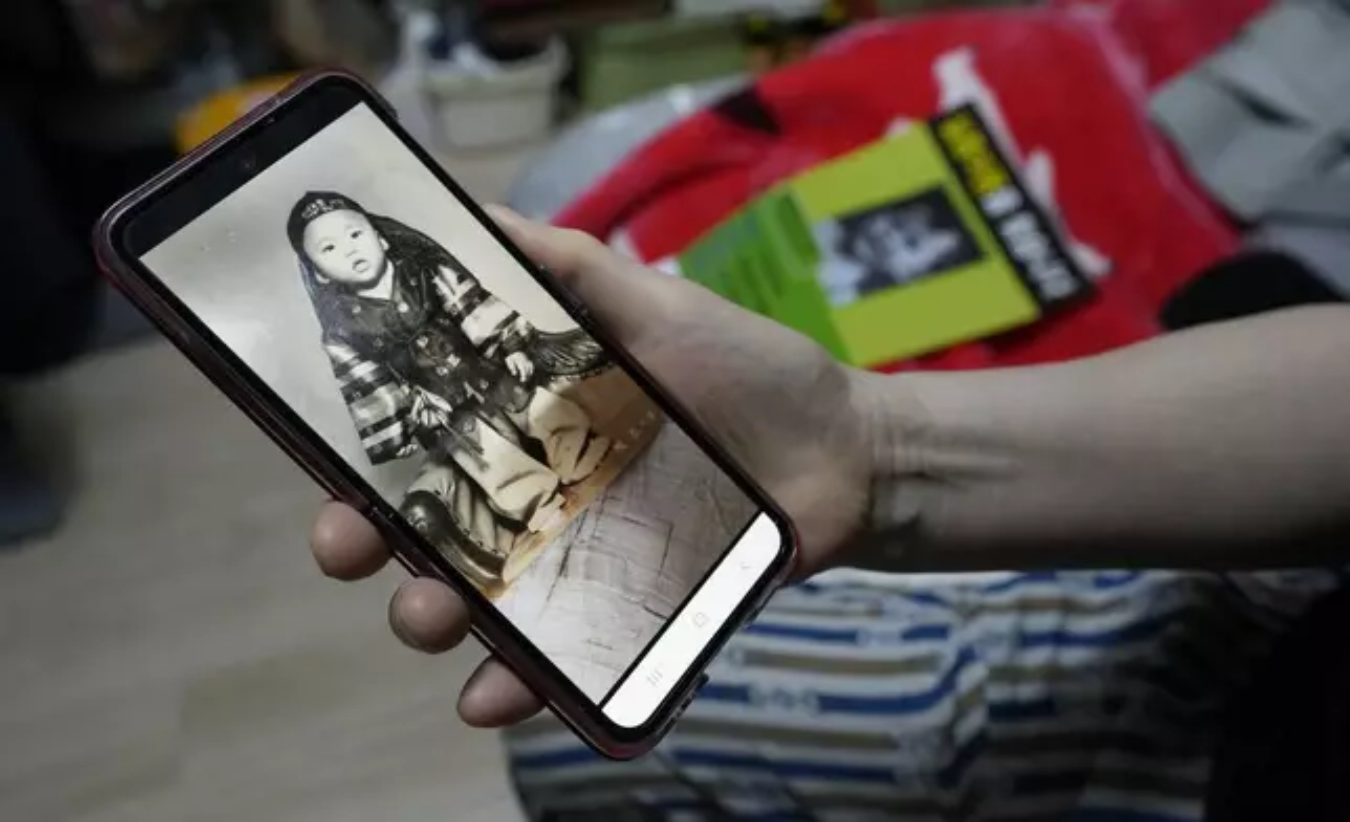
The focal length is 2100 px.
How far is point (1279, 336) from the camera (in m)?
0.491
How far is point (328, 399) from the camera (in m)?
0.426
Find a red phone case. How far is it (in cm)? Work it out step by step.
Pixel: (365, 506)
Opposite edges: (145, 185), (692, 695)
Apparent span = sqrt((692 - 145)^2 + (695 - 185)^2) = 748 px
Real span ≈ 15.2 cm
Depth = focal length * real span / apparent span = 2100 * 15.2 / 748 = 42.7 cm
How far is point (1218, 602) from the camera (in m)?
0.527
